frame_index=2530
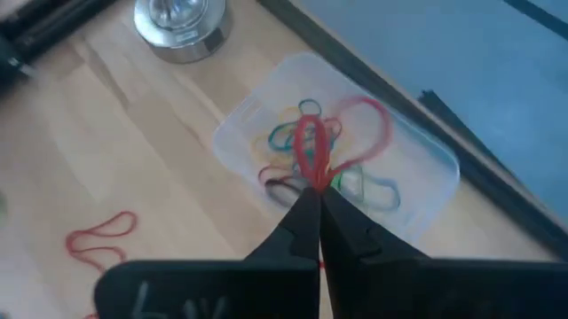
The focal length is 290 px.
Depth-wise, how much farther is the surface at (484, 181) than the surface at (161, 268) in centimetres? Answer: 27.8 cm.
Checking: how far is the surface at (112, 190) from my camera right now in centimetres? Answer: 34.8 cm.
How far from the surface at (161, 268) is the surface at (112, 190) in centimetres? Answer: 36.9 cm.
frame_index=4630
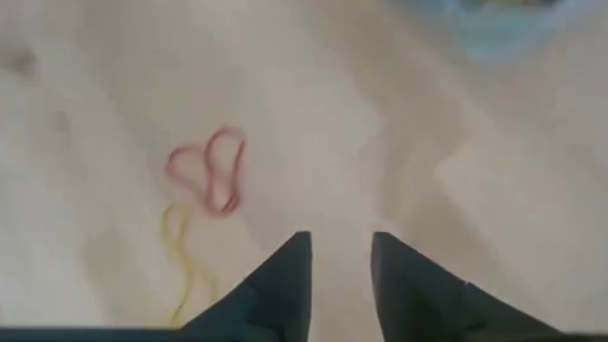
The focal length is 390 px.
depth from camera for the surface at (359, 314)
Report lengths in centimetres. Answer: 27.8 cm.
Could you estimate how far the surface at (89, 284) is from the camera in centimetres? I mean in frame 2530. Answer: 32.0 cm.
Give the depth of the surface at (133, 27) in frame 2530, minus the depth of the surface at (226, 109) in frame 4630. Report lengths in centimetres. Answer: 7.7 cm.
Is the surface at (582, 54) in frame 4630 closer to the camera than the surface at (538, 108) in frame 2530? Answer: Yes.
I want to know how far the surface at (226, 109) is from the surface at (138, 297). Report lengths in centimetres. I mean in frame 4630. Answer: 17.3 cm.
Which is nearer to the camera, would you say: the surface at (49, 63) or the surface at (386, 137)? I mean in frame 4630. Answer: The surface at (386, 137).
